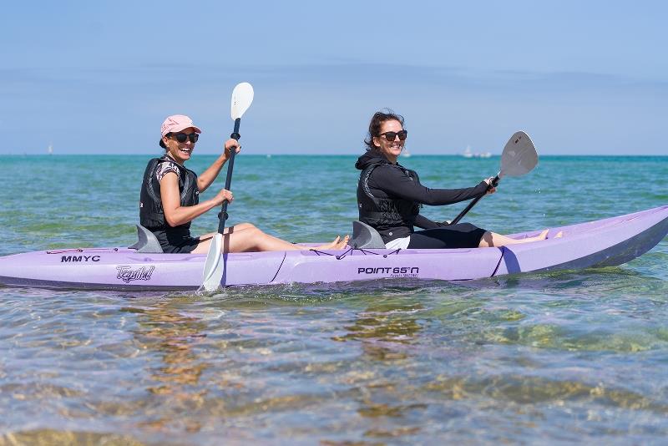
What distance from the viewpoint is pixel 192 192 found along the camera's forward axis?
42.5 ft

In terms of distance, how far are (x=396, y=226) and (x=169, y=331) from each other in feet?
12.4

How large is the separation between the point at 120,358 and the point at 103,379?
81cm

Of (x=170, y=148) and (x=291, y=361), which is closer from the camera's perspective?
(x=291, y=361)

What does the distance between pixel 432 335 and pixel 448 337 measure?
13 cm

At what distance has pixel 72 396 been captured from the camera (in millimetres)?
7812

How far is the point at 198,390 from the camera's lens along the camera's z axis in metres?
8.00

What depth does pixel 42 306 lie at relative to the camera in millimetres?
11977

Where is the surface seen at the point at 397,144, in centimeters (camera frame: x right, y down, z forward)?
(53, -65, 1314)

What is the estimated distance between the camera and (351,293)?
1291cm

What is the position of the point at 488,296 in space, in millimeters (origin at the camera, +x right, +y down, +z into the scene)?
(1241, 586, 12734)

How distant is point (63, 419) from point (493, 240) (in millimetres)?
7650

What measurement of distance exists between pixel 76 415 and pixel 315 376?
61.7 inches

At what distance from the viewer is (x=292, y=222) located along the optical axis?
89.2ft

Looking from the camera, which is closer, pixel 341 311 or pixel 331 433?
pixel 331 433

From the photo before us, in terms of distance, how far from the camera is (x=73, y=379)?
27.3 feet

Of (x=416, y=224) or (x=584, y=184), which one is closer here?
(x=416, y=224)

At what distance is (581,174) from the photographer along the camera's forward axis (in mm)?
78875

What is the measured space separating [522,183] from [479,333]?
160ft

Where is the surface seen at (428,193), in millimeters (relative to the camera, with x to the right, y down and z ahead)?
(758, -237, 12703)

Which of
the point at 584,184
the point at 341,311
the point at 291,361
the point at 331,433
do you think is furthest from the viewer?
the point at 584,184

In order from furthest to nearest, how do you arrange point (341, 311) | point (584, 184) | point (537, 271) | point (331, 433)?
point (584, 184) → point (537, 271) → point (341, 311) → point (331, 433)

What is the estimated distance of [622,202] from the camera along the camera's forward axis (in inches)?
1463
